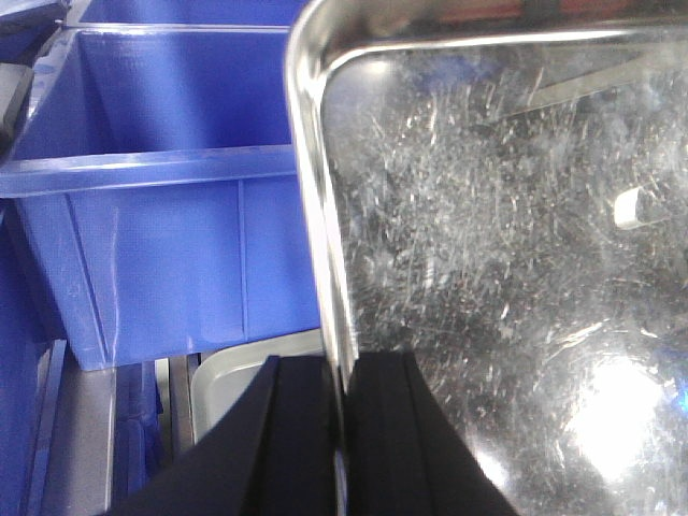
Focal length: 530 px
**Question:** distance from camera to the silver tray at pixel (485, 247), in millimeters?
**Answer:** 162 mm

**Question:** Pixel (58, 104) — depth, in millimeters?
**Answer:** 431 mm

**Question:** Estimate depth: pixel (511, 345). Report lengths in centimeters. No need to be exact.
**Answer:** 16 cm

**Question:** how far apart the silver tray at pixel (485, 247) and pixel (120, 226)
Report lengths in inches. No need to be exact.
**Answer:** 11 in

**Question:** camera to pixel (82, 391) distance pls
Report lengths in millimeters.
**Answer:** 373 mm

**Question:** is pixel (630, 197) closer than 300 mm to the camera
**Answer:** Yes

